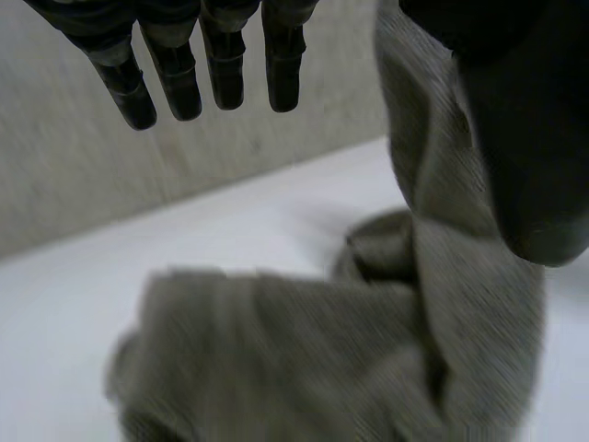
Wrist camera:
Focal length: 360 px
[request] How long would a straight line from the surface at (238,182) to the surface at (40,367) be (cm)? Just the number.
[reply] 54.1
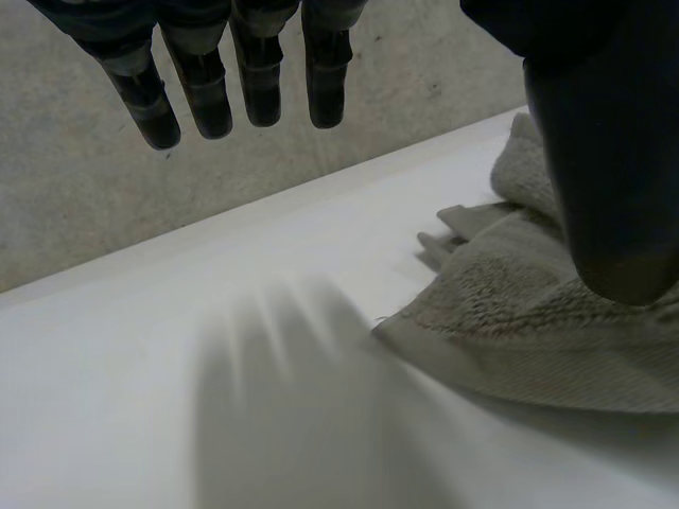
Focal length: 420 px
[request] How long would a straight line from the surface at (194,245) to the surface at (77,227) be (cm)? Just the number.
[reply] 22.8
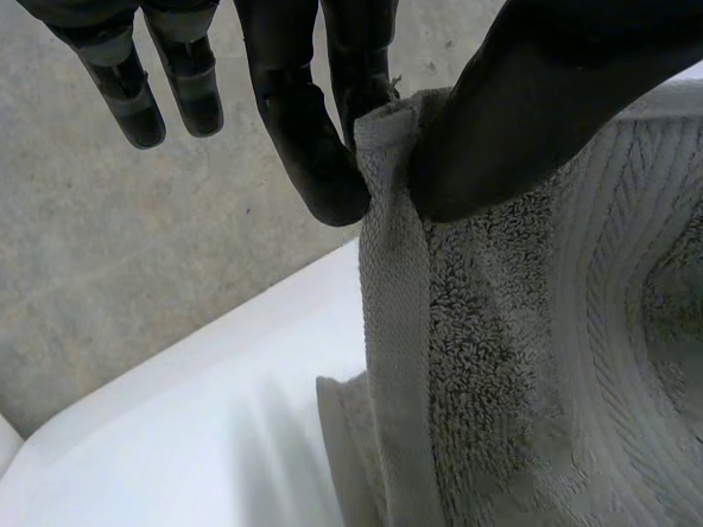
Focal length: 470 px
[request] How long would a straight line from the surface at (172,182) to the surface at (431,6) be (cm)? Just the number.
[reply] 40.6
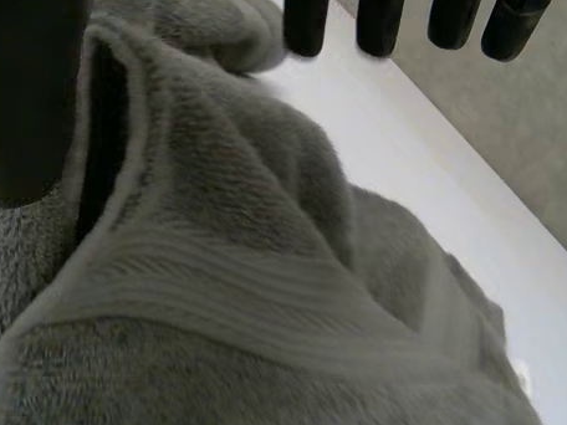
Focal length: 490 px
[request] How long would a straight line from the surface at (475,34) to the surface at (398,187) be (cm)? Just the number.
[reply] 39.7
